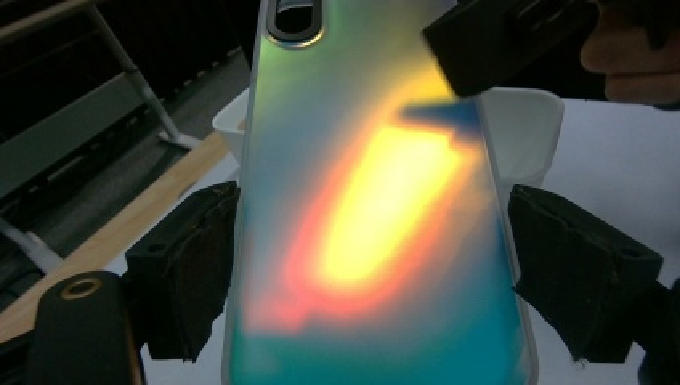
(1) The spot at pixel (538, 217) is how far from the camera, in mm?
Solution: 75 mm
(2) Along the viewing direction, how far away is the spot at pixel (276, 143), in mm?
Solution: 90 mm
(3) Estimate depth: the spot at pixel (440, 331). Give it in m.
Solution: 0.079 m
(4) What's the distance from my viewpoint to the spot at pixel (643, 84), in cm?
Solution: 15.0 cm
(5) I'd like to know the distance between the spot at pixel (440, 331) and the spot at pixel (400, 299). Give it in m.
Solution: 0.011 m
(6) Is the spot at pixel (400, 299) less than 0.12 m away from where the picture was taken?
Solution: Yes
